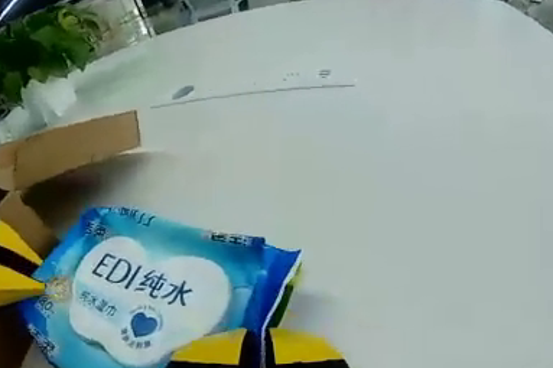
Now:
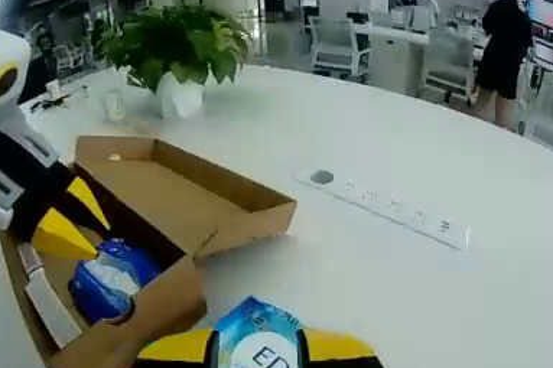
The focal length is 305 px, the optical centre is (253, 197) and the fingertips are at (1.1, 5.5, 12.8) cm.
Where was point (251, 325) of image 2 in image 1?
[95, 239]
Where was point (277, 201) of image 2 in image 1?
[114, 117]
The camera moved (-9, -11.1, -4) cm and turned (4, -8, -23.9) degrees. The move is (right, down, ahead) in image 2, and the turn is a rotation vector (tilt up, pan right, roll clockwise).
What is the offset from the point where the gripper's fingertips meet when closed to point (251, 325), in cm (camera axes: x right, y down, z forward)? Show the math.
Match in image 1: (95, 239)
Lens distortion: too large to triangulate
Depth: about 24.9 cm
Right of the camera: about -0.2 cm
Down from the camera: about 11.2 cm
From the fingertips = (right, down, depth) - fingertips = (-0.2, 11.2, 24.9) - (1.1, 5.5, 12.8) = (-1.3, 5.7, 12.1) cm
Would the fingertips close on that exact spot? no
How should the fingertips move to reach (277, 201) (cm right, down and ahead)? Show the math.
Match in image 1: (114, 117)
Lens distortion: too large to triangulate
Depth: about 37.1 cm
Right of the camera = (x - centre x) * depth / focal length = (277 - 253) * 37.1 / 305 = 2.9 cm
Down from the camera = (y - centre y) * depth / focal length = (201 - 197) * 37.1 / 305 = 0.5 cm
From the fingertips = (right, down, depth) - fingertips = (2.9, 0.5, 37.1) - (1.1, 5.5, 12.8) = (1.8, -5.0, 24.3) cm
Would the fingertips close on that exact spot? no
